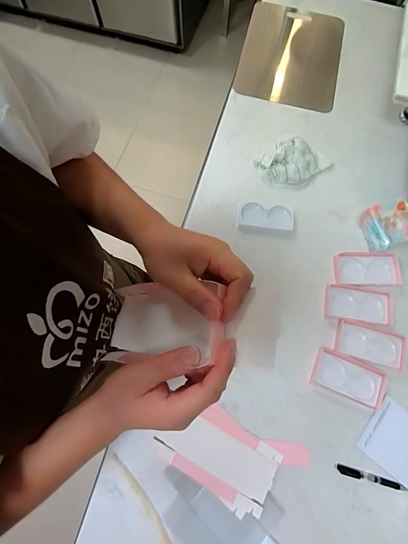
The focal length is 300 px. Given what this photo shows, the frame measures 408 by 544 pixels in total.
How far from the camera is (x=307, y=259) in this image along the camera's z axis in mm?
735

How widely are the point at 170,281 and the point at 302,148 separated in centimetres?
67.4

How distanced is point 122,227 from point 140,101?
218.3 cm

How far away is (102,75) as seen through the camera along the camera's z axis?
207.7cm

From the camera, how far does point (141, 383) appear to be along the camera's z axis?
0.27 meters

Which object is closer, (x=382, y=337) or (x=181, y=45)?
(x=382, y=337)

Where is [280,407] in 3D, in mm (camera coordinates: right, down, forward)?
(165, 294, 651)

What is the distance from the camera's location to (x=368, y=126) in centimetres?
90.3

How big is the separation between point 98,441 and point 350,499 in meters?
0.57

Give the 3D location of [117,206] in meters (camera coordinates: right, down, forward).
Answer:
(-0.098, -0.074, 0.340)

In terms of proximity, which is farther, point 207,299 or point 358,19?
point 358,19

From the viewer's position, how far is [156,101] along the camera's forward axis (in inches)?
85.05

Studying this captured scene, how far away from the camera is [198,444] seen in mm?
619

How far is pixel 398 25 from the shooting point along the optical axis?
39.90 inches

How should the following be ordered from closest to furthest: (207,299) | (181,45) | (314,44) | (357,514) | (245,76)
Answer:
(207,299), (357,514), (314,44), (245,76), (181,45)

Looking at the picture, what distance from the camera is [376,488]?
1.989ft

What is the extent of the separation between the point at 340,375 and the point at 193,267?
534 millimetres

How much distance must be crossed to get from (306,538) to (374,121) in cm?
106.9

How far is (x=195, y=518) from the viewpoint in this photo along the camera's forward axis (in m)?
0.58

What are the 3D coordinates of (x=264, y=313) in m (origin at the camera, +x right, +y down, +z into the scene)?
(0.149, 0.102, 0.741)

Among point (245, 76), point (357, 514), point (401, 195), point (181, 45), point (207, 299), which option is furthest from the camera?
point (181, 45)

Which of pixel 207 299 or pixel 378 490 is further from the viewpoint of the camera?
pixel 378 490

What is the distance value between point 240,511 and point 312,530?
147mm
